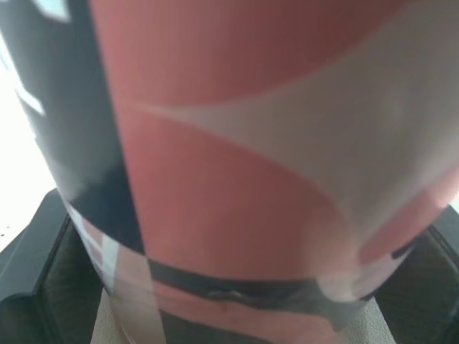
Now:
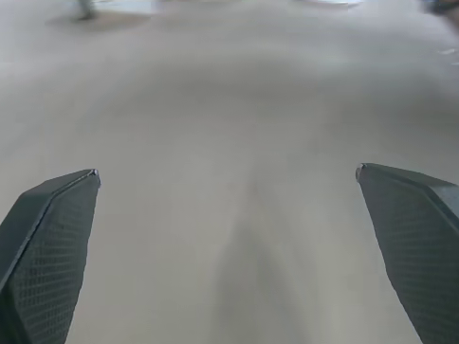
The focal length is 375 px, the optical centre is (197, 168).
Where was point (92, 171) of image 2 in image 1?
moved
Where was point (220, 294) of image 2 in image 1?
out of view
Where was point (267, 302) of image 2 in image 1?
out of view
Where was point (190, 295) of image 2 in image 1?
out of view
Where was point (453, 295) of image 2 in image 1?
on the gripper
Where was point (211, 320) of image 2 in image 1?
out of view
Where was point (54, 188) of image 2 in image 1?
on the gripper
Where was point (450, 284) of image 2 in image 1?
on the gripper
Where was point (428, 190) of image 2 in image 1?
on the gripper
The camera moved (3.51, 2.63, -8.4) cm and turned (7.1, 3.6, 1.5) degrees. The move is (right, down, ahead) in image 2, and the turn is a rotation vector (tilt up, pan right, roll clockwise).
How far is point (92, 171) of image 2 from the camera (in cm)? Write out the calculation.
In image 1: it moved, so can't triangulate
Estimated depth ≈ 9.5 cm
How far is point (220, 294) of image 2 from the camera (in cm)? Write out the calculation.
In image 1: out of view, so can't triangulate
Estimated depth ≈ 13.1 cm
